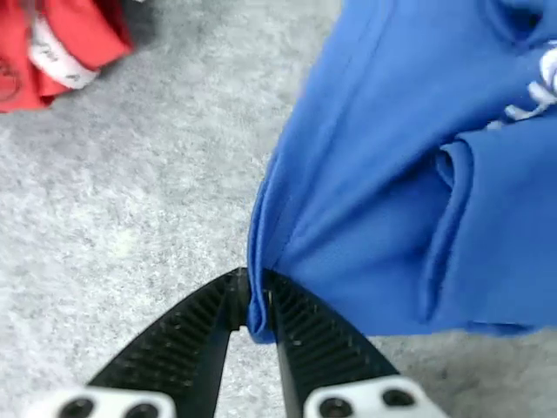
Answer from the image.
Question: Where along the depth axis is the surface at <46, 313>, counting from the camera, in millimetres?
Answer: 191 millimetres

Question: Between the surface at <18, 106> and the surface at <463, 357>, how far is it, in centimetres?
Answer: 21.4 centimetres

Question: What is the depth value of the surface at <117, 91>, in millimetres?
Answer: 168 millimetres

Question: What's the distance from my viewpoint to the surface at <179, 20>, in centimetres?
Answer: 16.0 centimetres

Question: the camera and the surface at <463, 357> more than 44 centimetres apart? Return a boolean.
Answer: False

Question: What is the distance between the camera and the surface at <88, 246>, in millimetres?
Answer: 183 millimetres

